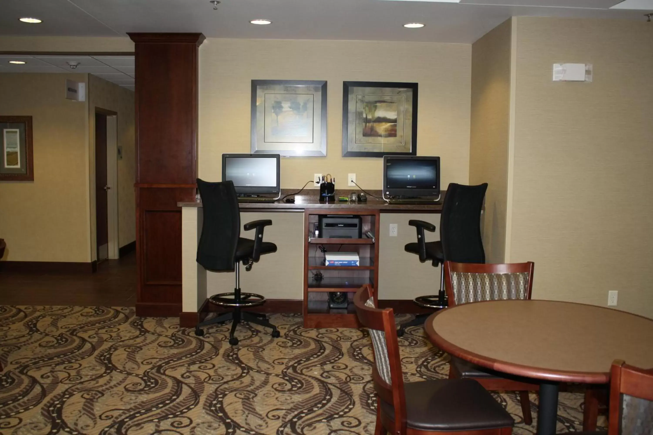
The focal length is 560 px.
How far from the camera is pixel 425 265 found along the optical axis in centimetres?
521

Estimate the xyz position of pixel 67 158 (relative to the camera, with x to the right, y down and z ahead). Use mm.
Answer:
(-3216, -728, 6953)

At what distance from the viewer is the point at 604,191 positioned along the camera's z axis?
429cm

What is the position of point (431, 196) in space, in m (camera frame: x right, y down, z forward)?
(0.92, -0.18, 4.92)

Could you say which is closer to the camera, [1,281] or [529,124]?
[529,124]

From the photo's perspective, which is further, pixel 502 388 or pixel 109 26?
pixel 109 26

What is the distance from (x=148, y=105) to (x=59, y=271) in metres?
3.19

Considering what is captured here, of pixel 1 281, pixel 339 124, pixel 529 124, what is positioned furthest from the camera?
pixel 1 281

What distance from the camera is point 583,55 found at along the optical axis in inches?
165

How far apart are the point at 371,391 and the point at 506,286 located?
1073 mm

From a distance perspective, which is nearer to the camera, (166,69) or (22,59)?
(166,69)

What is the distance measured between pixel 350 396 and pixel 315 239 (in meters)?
1.59

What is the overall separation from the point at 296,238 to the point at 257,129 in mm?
1046

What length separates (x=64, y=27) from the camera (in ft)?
15.6

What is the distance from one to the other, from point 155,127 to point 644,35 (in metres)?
3.99

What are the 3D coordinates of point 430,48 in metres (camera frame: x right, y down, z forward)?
(0.94, -1.53, 5.07)

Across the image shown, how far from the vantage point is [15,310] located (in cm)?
505

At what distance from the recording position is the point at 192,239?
4613 millimetres

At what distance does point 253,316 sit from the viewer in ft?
14.8

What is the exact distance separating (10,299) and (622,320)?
5.36m

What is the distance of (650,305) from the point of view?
174 inches

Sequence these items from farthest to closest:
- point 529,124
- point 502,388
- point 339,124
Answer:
point 339,124
point 529,124
point 502,388

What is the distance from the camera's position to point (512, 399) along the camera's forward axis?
129 inches
